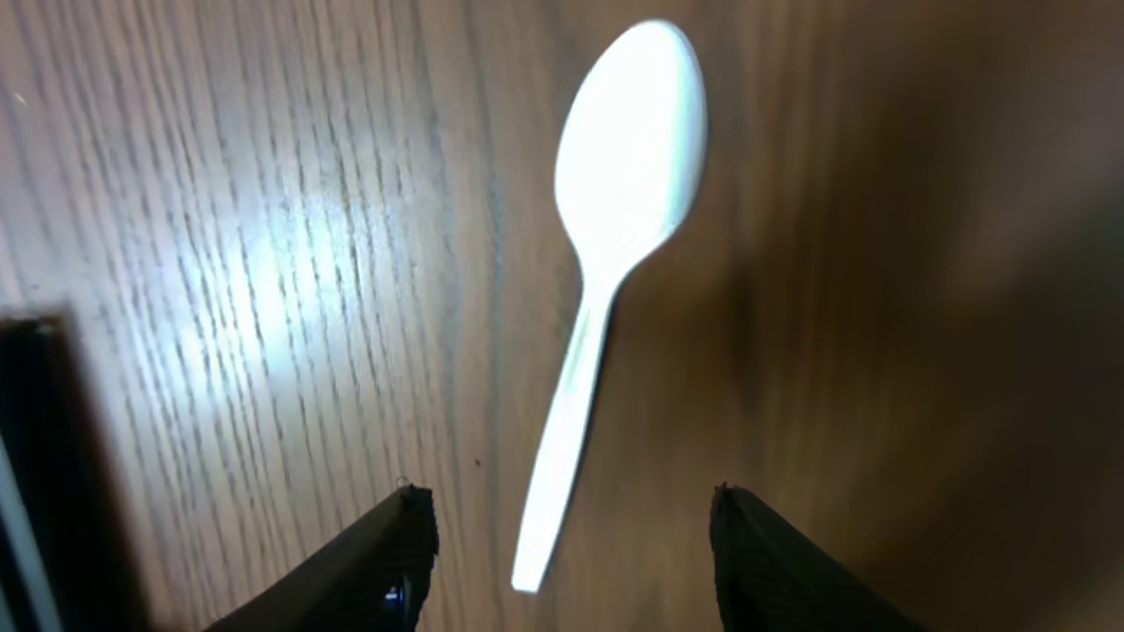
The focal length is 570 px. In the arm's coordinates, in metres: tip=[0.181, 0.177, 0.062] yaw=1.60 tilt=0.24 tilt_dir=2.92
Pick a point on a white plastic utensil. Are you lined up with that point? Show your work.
White plastic utensil: at (634, 134)
Spot straight below the gripper: (547, 376)
Offset right in the image ≈ 0.023 m
Offset up in the image ≈ 0.068 m
Image right, in the arm's axes = (cos(yaw), sin(yaw)) = (cos(1.60), sin(1.60)) = (-0.029, 1.000)
Image up, in the arm's axes = (-sin(yaw), cos(yaw)) = (-1.000, -0.029)
Move = offset right × image right + offset up × image up = 0.023 × (-0.029, 1.000) + 0.068 × (-1.000, -0.029) = (-0.069, 0.021) m
Goal = tip + move = (0.181, 0.177) + (-0.069, 0.021) = (0.112, 0.198) m
Length of the move = √((-0.069)² + 0.021²) = 0.072 m
Lined up (within 0.02 m)? 0.072 ≥ 0.02, so no
